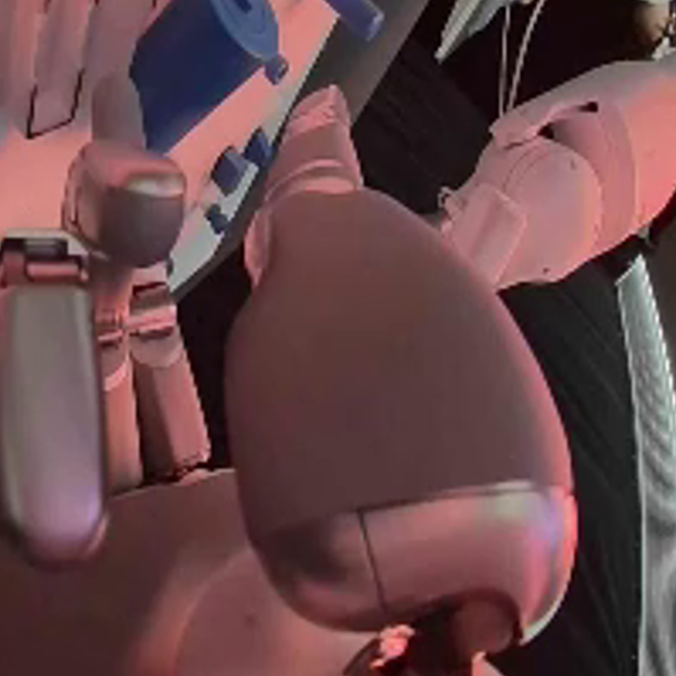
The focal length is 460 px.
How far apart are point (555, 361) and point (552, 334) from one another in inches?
4.93

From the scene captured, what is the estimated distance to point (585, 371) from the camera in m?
2.121

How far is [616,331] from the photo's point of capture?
8.851ft

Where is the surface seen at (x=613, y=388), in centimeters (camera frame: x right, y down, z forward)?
(144.9, 26.6, 227.8)

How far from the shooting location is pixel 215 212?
0.320 m

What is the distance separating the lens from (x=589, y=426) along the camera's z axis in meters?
1.921

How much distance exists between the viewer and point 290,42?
0.247 m

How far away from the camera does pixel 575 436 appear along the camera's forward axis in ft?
5.897

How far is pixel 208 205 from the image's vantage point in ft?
1.068

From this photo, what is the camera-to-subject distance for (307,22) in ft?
0.834

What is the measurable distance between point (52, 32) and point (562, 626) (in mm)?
1640

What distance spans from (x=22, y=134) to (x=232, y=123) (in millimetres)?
156

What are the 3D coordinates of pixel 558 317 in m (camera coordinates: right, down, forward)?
(1.076, -0.039, 2.166)
